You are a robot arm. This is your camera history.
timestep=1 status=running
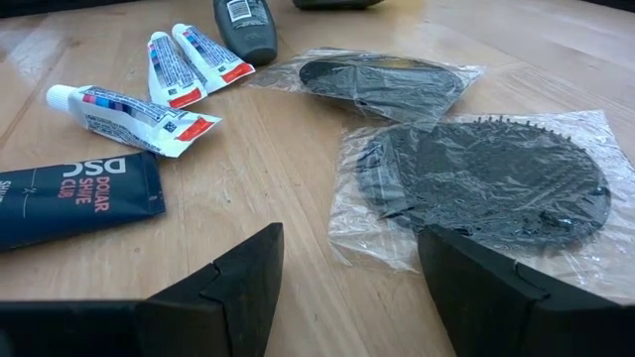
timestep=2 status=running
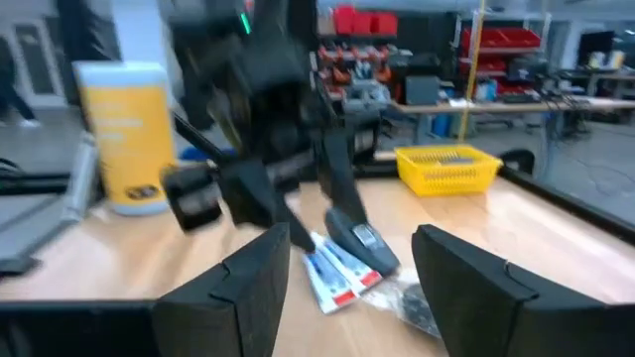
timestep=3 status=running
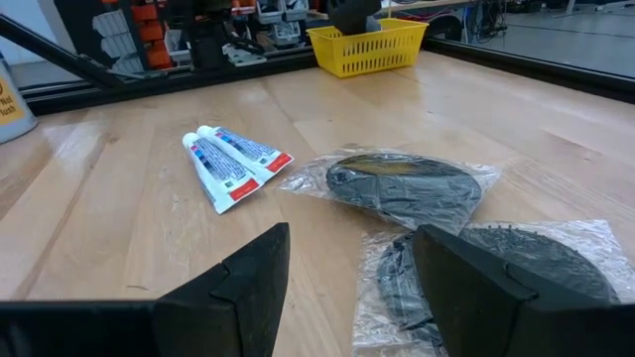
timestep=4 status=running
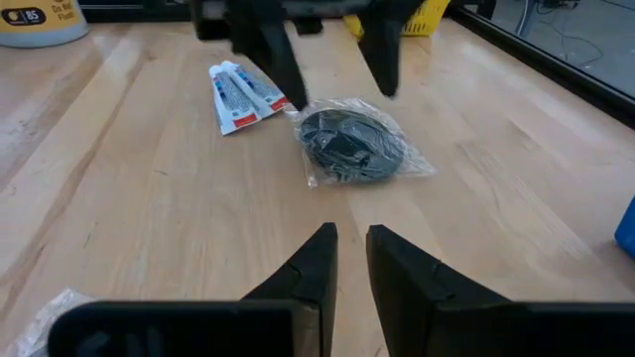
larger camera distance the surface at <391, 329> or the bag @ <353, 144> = bag @ <353, 144>
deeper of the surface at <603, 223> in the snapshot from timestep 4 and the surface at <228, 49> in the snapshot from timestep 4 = surface at <228, 49> in the snapshot from timestep 4
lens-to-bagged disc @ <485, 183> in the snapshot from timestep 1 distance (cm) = 13.1
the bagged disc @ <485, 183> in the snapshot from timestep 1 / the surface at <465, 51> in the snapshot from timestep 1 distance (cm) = 15.5
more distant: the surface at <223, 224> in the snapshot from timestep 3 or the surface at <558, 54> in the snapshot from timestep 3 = surface at <558, 54> in the snapshot from timestep 3
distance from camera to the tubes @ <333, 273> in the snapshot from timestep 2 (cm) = 33.0
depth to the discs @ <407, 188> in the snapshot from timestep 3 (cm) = 19.8
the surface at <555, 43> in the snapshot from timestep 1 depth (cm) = 24.9
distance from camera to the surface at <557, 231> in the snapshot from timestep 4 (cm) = 21.4
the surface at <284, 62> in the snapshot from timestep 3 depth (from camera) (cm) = 50.5
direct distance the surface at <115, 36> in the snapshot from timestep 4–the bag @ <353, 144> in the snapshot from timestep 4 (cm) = 39.8
